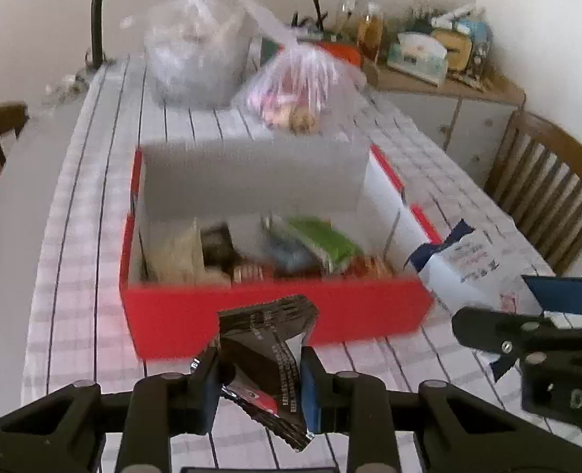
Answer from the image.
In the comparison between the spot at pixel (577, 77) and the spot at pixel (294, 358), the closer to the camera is the spot at pixel (294, 358).
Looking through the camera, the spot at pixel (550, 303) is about 175 millimeters away.
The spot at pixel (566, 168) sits 981 millimeters from the camera.
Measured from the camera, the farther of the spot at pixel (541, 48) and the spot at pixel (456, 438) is the spot at pixel (541, 48).
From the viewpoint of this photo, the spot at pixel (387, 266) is 447 millimeters away.
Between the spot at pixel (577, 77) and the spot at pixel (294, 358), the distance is 1258 millimeters.
